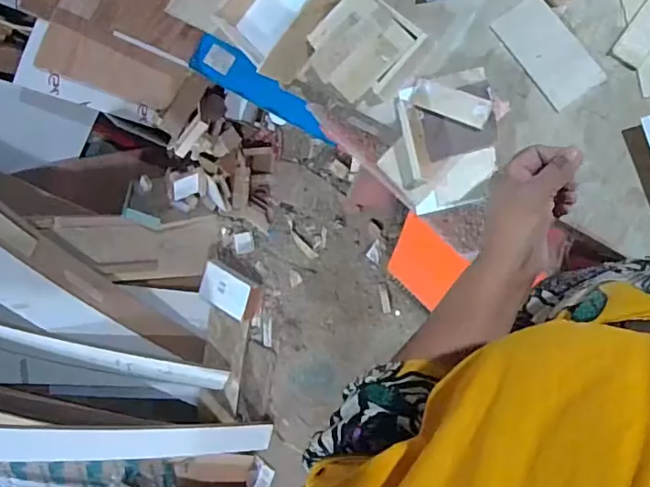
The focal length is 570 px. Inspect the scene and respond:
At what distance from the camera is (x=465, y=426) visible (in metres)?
0.238

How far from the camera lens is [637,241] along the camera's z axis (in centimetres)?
50.2

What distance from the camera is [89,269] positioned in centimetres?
156.2

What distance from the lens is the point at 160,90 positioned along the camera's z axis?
4.785ft

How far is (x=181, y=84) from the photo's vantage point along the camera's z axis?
4.740 feet

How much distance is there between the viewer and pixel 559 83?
0.546 meters

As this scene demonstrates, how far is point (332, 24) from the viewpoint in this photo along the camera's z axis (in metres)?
0.656

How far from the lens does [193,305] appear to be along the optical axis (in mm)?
1704
